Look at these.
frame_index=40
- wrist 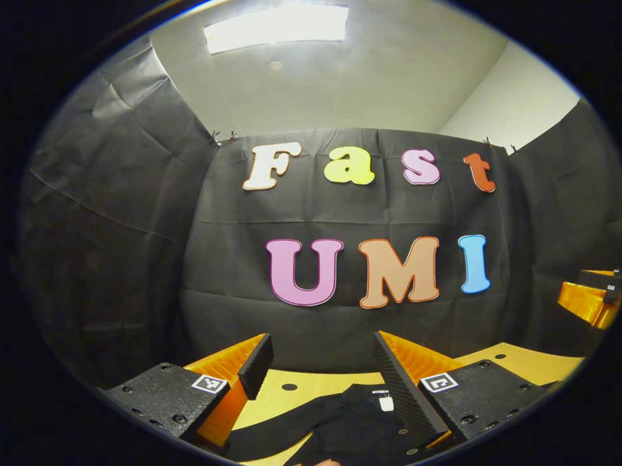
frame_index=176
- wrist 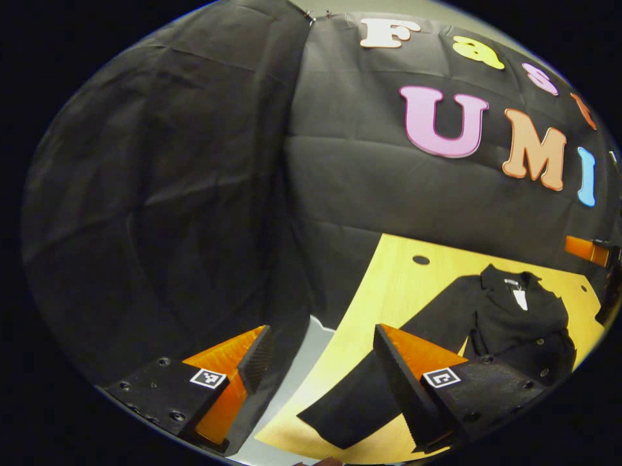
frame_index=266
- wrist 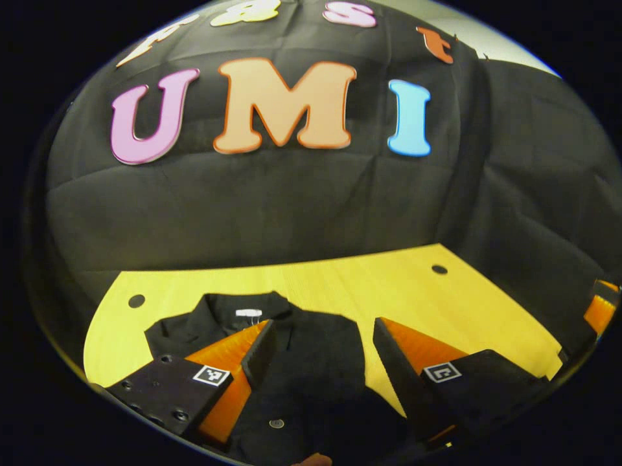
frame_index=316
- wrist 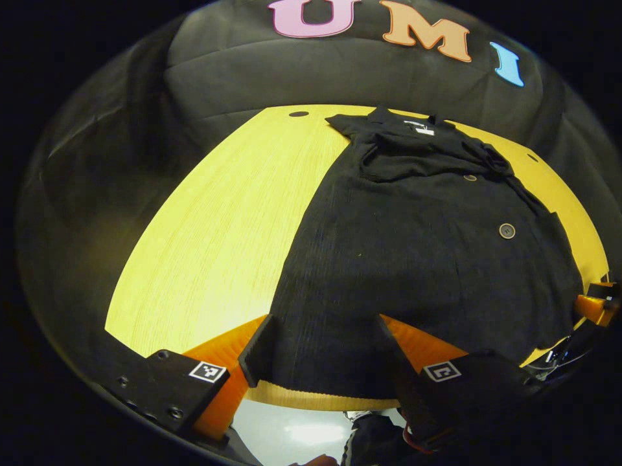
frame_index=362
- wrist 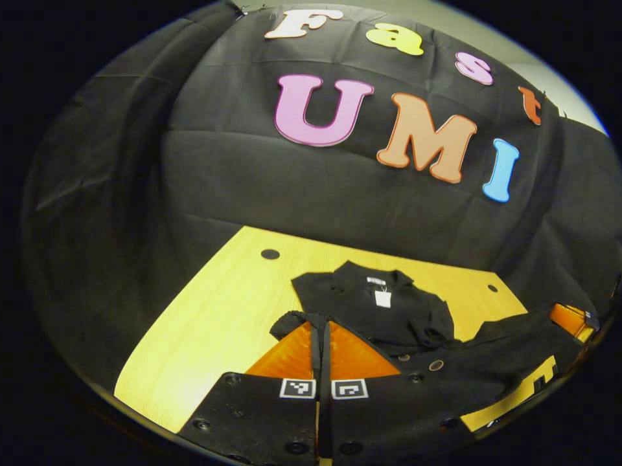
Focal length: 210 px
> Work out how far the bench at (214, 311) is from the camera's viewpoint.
about 326 mm
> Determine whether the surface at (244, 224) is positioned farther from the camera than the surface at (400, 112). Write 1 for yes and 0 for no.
1
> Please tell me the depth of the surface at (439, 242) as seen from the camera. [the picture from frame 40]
about 696 mm
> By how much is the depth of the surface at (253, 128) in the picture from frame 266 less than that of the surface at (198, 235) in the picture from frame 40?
476 mm
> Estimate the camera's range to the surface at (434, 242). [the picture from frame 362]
about 698 mm
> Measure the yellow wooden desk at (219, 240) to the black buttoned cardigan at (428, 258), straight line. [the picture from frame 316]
about 196 mm
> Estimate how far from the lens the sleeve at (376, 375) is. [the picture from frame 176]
about 199 mm
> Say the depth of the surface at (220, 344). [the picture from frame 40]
about 681 mm
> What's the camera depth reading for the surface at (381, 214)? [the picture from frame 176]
about 687 mm
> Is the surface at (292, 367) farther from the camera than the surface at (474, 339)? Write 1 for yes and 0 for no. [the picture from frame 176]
1
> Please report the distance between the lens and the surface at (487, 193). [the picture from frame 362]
about 545 mm
